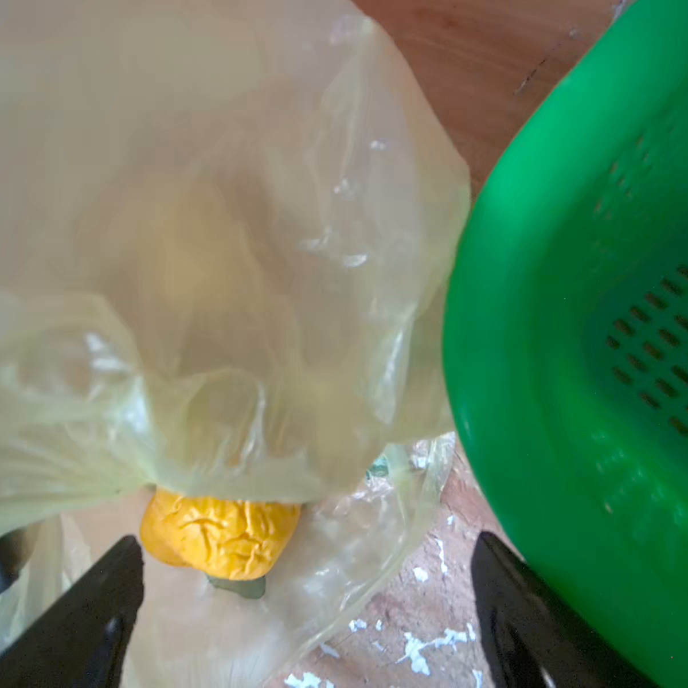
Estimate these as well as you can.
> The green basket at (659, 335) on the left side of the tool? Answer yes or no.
no
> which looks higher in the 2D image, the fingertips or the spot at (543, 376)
The spot at (543, 376) is higher in the 2D image.
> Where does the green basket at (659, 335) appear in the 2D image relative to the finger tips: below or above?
In the 2D image, the green basket at (659, 335) is above the finger tips.
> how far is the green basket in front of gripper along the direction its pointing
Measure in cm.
Still 7 centimeters.
